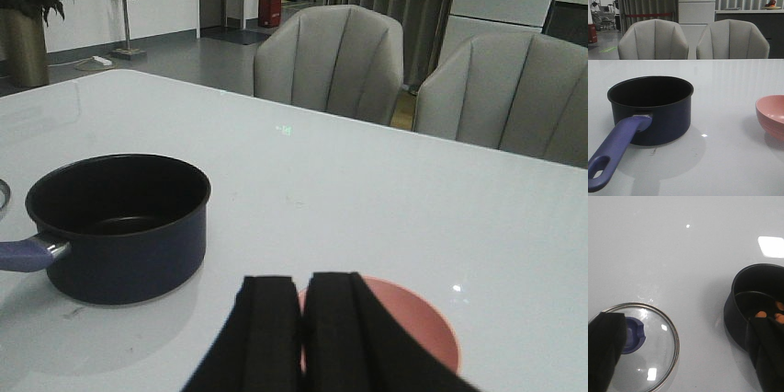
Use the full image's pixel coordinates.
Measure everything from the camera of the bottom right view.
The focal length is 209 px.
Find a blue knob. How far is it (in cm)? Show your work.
Location: (634, 334)
Opposite edges: (633, 352), (636, 319)
Size in pixels = sqrt((636 - 633)^2 + (352 - 319)^2) = 33 px
Real size ≈ 5.2 cm
Distance from the camera = focal length * real size / size in pixels = 209 * 5.2 / 33 = 32.9 cm
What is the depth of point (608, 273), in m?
0.461
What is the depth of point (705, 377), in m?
0.353
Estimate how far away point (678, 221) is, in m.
0.607
